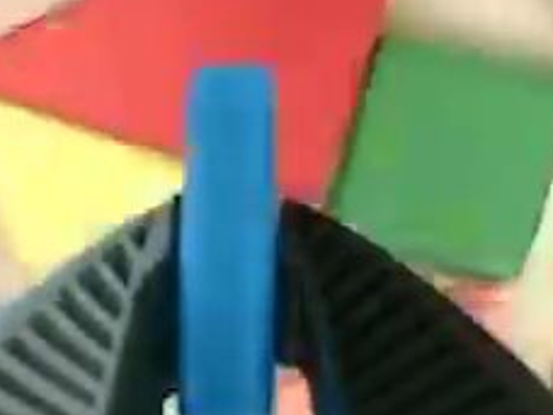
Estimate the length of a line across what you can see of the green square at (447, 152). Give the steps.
True size ≈ 3.5 cm
Edges: (356, 124), (550, 185)
Apparent size = √((550 - 356)² + (185 - 124)²) = 203 px
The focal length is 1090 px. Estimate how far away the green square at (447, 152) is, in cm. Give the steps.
Distance from the camera = focal length · true size / apparent size = 1090 · 3.5 / 203 = 18.8 cm
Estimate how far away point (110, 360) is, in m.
0.098
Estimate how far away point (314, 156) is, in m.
0.183
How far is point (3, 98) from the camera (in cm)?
18.4
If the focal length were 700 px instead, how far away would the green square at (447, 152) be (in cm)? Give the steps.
Distance from the camera = focal length · true size / apparent size = 700 · 3.5 / 203 = 12.1 cm
